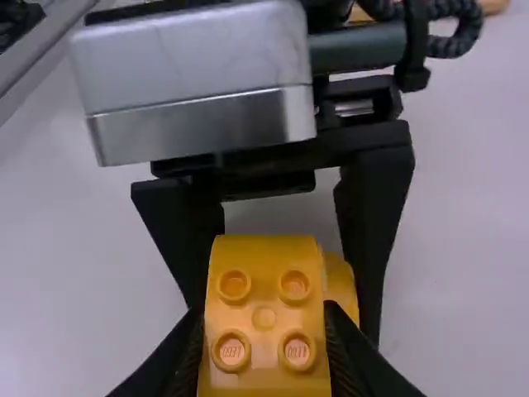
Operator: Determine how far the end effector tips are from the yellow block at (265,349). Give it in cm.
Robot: about 1.2 centimeters
